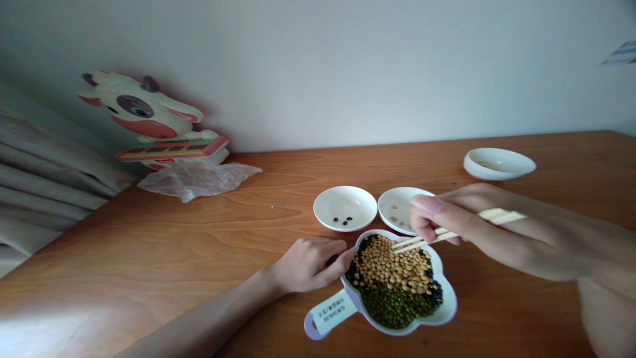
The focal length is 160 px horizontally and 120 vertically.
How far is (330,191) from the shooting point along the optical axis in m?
0.317

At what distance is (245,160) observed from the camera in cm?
54.7

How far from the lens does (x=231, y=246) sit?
0.312 meters

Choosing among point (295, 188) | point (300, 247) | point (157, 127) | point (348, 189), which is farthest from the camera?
point (157, 127)

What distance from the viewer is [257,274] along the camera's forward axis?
238 millimetres

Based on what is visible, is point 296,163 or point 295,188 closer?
point 295,188

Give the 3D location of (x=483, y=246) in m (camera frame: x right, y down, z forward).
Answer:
(0.103, 0.056, 0.088)

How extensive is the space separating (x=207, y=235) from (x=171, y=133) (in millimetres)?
383

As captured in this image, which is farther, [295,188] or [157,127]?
[157,127]

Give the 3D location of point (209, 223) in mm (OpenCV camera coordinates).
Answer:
(-237, 130, 364)

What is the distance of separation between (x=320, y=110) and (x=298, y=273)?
3.981 ft

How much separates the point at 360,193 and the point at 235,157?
47.9 cm

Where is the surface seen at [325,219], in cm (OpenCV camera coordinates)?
(1.6, 10.8, 31.4)

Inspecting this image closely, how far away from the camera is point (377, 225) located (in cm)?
27.2

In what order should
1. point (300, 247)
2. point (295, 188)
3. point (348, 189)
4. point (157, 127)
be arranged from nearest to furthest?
point (300, 247) < point (348, 189) < point (295, 188) < point (157, 127)

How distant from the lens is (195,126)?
47.9 cm

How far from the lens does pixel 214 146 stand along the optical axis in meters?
0.463

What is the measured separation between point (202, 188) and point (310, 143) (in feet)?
2.849

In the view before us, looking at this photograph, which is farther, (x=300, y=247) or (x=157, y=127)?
(x=157, y=127)

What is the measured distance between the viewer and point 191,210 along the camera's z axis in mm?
408

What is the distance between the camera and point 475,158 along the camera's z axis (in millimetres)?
363

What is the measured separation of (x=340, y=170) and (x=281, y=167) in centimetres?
18.4

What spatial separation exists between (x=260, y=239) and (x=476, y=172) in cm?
51.0
